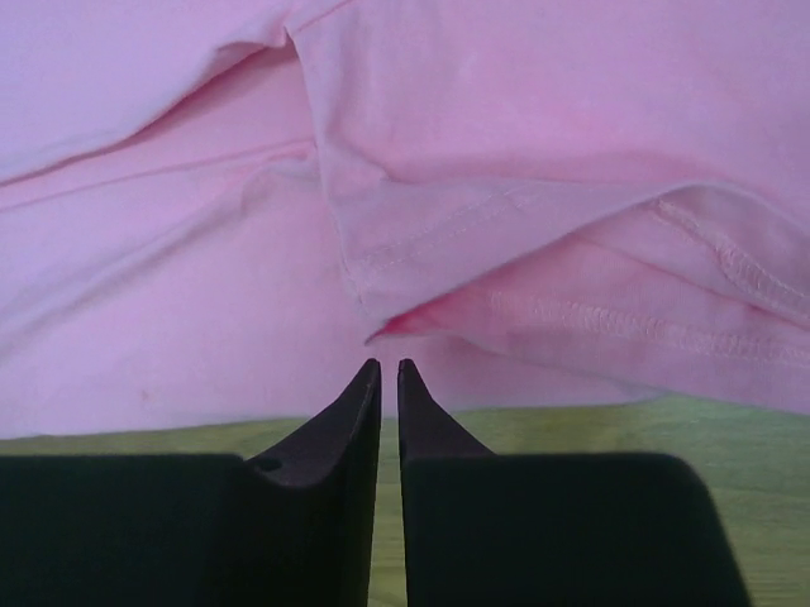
Q1. Is the pink cloth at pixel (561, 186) on the left or right of the gripper as seen in the photo?
A1. Right.

Q2. What advance is still needed to bring the fingertips level with the pink cloth, in meters?
A2. 0.050 meters.

